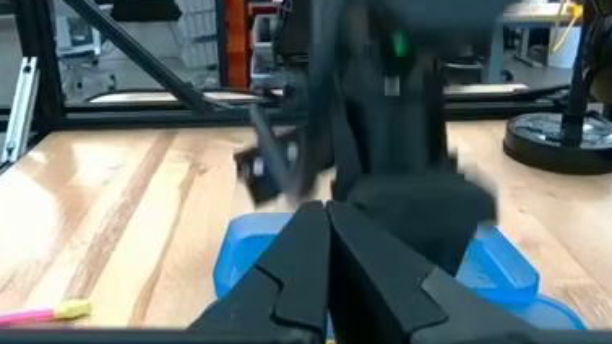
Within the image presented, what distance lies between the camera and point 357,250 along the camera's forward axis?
82mm

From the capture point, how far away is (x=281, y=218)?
17.98 inches

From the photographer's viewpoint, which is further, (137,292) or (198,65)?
(198,65)

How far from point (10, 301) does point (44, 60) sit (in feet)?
1.305

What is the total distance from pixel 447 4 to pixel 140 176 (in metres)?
0.451

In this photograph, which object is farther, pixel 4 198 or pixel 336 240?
pixel 4 198

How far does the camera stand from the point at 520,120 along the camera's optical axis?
0.639 m

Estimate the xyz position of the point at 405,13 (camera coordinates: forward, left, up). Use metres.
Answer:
(0.187, -0.035, 0.057)

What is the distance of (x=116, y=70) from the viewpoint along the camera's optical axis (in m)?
3.287

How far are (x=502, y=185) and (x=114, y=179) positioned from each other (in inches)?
15.85

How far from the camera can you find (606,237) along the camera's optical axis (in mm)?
452

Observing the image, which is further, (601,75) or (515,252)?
(601,75)

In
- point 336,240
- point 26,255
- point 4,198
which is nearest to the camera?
point 336,240

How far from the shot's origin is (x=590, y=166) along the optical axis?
0.560 metres

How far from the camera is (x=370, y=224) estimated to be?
9.4 cm

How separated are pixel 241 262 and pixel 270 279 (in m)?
0.352

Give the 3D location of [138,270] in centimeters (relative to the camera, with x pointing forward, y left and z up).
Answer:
(41.3, 13.2, -7.7)

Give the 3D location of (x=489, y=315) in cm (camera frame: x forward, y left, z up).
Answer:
(6.4, -2.1, -1.6)

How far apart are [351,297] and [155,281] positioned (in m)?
0.345

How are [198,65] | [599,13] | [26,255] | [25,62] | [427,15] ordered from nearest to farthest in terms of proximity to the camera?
[427,15] → [26,255] → [599,13] → [25,62] → [198,65]

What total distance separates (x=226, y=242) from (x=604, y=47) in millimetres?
374

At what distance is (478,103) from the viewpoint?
735mm

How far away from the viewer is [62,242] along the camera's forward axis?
17.57 inches
